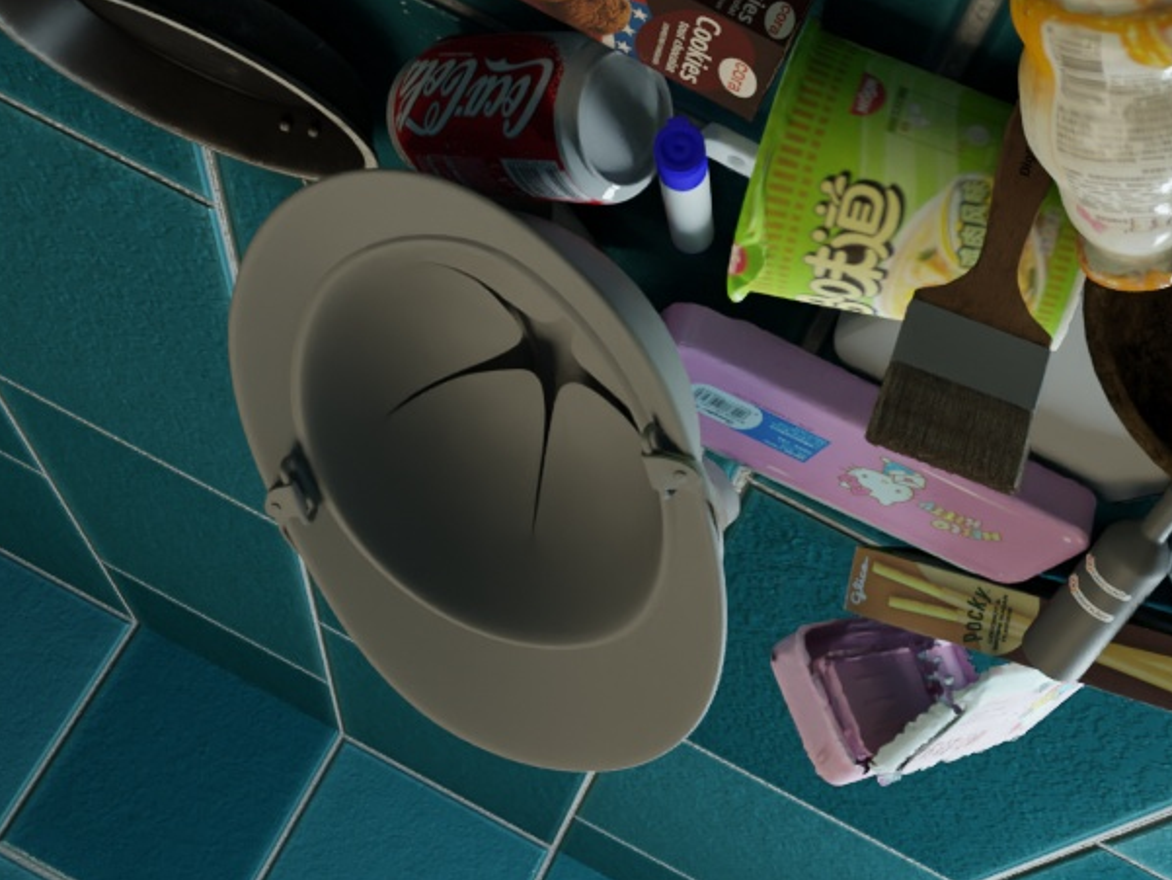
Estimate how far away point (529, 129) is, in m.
0.655
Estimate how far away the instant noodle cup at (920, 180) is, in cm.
58.8
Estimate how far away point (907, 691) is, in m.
0.854
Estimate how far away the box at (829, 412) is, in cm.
80.0
